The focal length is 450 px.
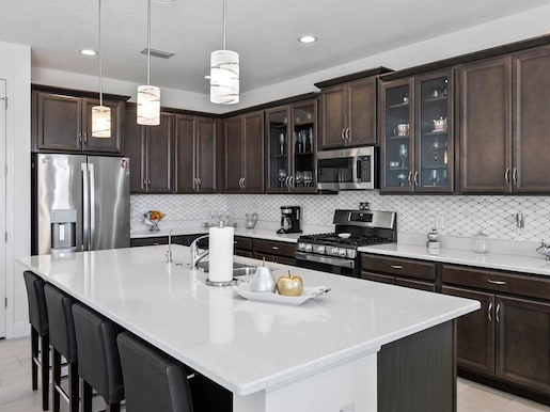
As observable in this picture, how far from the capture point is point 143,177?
5.54 m

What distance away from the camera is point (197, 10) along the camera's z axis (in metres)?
3.48

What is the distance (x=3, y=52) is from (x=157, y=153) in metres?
1.94

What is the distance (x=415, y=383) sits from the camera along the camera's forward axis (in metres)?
1.84

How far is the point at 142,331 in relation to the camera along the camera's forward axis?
1586 millimetres

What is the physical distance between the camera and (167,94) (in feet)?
20.0

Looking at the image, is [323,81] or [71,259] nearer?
[71,259]

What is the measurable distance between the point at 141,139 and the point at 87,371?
3.89 m

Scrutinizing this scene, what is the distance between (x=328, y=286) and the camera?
2.32 m

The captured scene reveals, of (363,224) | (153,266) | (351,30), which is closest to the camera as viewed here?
(153,266)

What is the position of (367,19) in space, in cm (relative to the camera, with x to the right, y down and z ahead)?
(76, -153, 369)

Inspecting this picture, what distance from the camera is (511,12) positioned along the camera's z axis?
355 cm

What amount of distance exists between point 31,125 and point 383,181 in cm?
356

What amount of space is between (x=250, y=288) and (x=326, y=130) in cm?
293

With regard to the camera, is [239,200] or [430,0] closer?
[430,0]

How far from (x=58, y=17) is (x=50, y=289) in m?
2.37

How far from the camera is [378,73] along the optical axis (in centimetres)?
423

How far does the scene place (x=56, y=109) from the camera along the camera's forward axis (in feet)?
15.5

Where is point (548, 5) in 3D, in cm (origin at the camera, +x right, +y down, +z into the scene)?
(206, -151, 341)

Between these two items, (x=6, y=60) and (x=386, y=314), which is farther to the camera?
(x=6, y=60)

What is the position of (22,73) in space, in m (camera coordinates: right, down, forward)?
(-2.47, -1.30, 4.39)

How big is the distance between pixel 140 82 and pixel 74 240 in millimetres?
2303

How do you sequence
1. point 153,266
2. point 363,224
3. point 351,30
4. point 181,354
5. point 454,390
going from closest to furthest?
point 181,354, point 454,390, point 153,266, point 351,30, point 363,224
